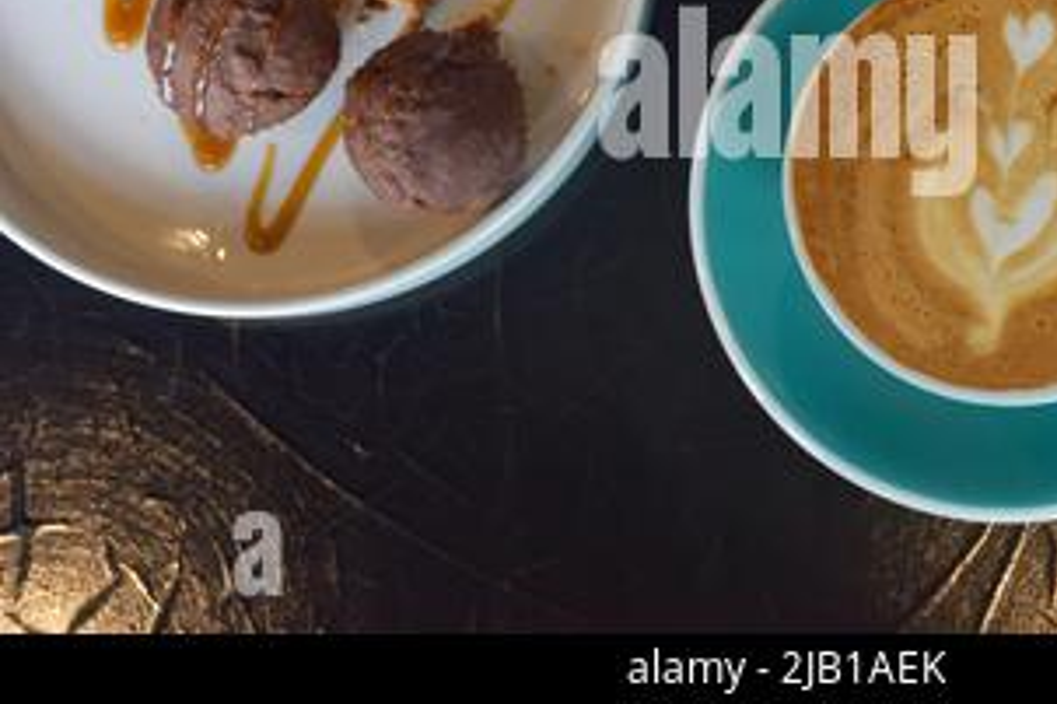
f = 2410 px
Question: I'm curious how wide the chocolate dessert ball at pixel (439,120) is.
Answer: 1.7 inches

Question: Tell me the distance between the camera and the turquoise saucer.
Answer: 21.9 inches

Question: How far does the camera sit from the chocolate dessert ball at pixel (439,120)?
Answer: 22.1 inches

